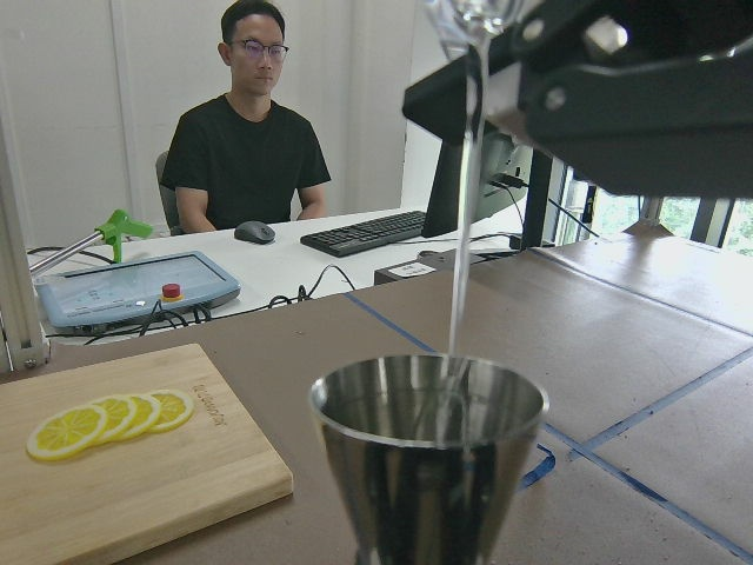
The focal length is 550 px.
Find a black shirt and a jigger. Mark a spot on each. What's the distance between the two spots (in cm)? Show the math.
Black shirt: pixel (252, 165), depth ≈ 169.7 cm
Jigger: pixel (427, 447), depth ≈ 18.8 cm
Offset in the image plane ≈ 58.9 cm
Depth offset = 169.7 - 18.8 = 150.9 cm
Total distance = √(offset in the image plane² + depth offset²) = √(58.9² + 150.9²) = 162.0 cm
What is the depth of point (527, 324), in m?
0.722
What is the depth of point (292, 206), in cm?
193.6
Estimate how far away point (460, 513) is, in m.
0.194
